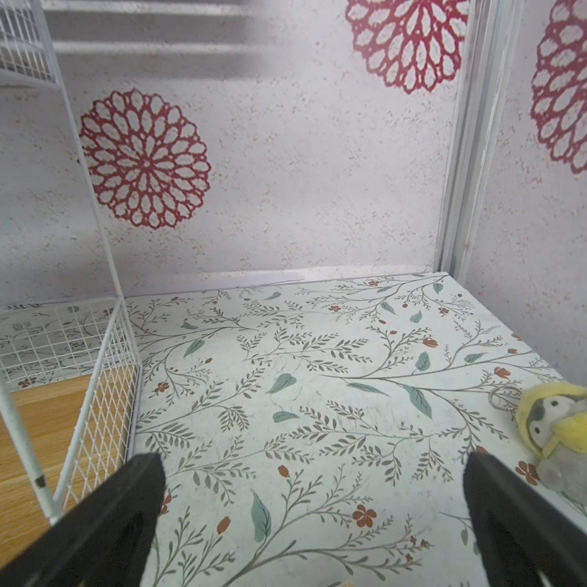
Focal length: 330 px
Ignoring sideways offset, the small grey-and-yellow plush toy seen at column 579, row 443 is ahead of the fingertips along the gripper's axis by 0.083 m.
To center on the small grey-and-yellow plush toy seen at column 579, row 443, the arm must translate right.
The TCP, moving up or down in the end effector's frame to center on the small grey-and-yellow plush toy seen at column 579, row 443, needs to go 0.087 m down.
